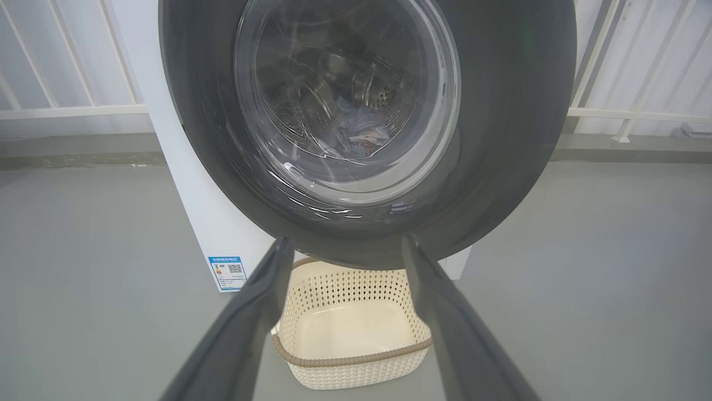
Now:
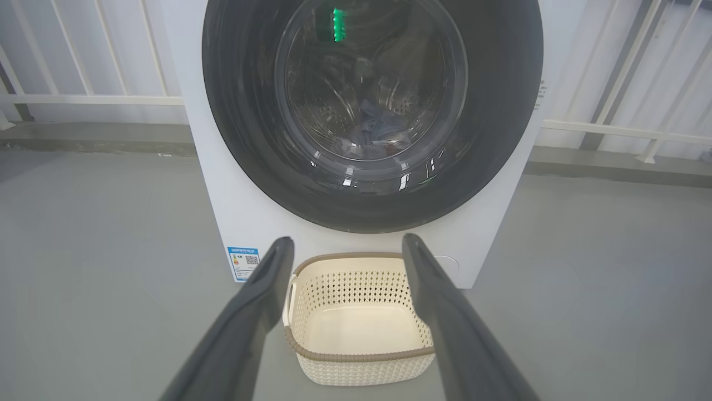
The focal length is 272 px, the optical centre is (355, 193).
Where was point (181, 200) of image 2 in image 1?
[159, 211]
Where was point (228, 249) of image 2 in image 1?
[209, 259]
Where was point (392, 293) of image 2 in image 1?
[382, 290]
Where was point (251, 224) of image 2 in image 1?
[231, 232]
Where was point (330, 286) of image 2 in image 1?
[318, 288]
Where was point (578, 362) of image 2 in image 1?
[568, 344]
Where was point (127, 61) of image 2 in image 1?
[92, 70]
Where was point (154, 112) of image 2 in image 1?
[125, 122]
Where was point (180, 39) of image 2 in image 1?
[137, 43]
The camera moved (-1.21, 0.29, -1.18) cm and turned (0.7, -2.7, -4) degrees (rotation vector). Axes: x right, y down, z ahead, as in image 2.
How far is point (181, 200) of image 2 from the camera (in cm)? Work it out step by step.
In image 1: (159, 211)
Lens distortion: small
Corrected for the turn = (159, 211) rotated by (-0.7, 2.7, 4) degrees = (177, 201)
Shift in x = 177 - 181 = -4 px, too small to triangulate
Estimated depth ≈ 89.7 cm
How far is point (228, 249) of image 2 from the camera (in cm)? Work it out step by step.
In image 1: (209, 259)
Lens distortion: small
Corrected for the turn = (209, 259) rotated by (-0.7, 2.7, 4) degrees = (221, 251)
Shift in x = 221 - 228 = -7 px, too small to triangulate
Estimated depth ≈ 58.3 cm
